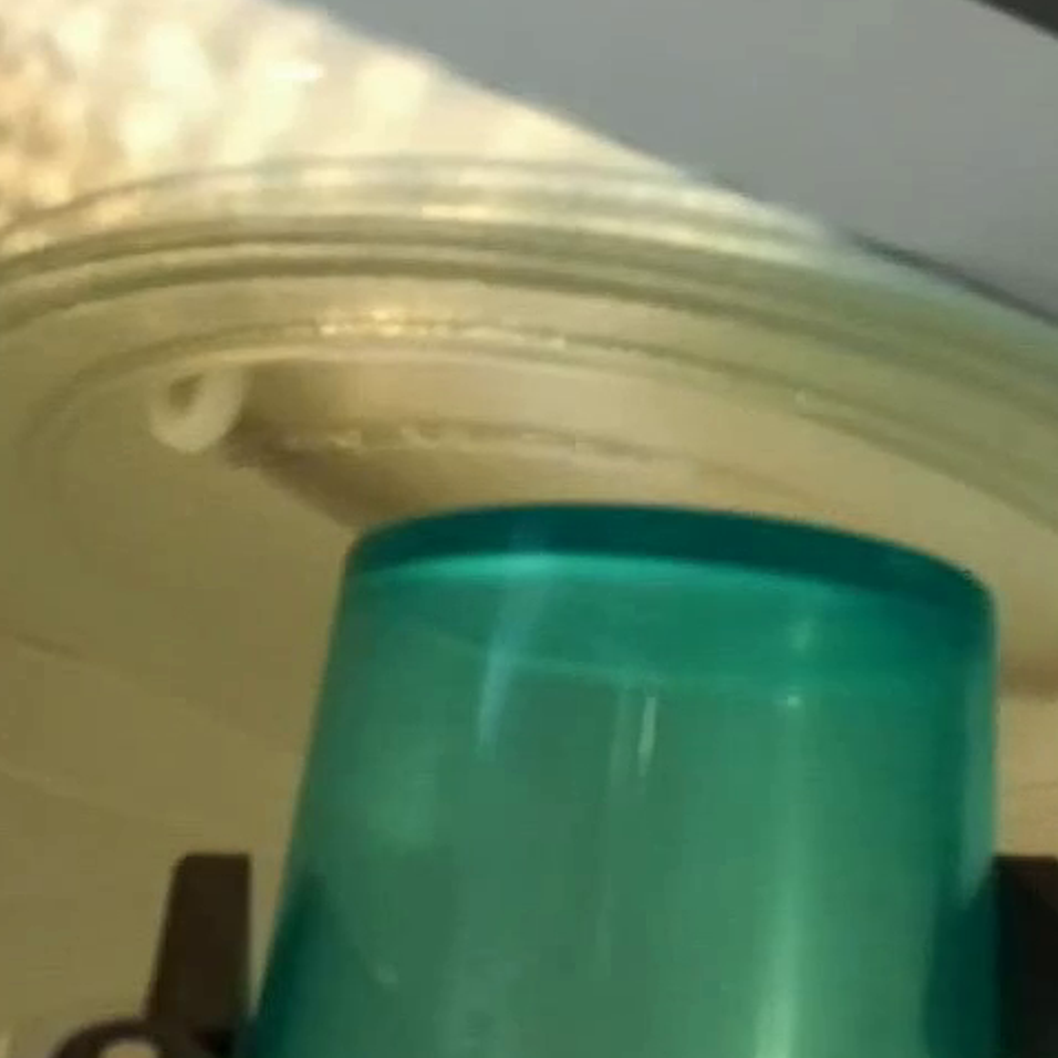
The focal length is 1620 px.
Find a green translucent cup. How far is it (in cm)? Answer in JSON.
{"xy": [647, 908], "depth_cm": 14.2}
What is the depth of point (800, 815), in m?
0.145
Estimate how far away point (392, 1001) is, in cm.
14.7
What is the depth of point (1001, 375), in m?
0.169
